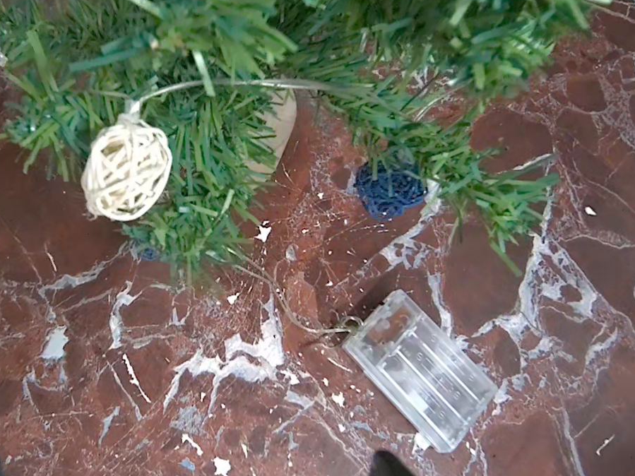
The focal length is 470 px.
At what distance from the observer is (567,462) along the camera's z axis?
13.87 inches

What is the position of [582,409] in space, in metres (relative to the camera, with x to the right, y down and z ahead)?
(0.157, 0.100, 0.366)

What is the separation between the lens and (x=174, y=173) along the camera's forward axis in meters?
0.154

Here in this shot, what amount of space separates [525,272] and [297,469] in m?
0.207

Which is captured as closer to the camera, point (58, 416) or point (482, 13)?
point (482, 13)

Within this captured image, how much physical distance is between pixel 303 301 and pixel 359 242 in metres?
0.059

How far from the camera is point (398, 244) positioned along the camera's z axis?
36.8 centimetres

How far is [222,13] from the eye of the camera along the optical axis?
11.1 centimetres

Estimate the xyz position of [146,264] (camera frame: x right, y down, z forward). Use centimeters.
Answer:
(-11.6, 1.8, 30.8)

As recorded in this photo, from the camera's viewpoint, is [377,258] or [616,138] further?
[616,138]

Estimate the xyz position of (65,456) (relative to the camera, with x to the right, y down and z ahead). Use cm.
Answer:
(-14.8, 12.3, 26.0)

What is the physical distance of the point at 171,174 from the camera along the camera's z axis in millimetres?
154

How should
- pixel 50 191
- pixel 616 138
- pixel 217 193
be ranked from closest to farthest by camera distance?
1. pixel 217 193
2. pixel 50 191
3. pixel 616 138

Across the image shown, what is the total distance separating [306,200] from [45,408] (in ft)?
0.721

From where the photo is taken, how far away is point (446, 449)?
316mm

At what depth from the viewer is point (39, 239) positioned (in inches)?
11.43

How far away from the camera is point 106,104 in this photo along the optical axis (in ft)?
0.460

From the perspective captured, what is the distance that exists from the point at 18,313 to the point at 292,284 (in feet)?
0.602

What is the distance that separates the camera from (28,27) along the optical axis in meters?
0.144

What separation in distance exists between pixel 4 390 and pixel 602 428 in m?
0.375

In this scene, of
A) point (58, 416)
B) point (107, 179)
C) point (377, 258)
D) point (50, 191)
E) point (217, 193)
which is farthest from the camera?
point (377, 258)

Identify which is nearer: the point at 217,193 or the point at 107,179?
the point at 107,179
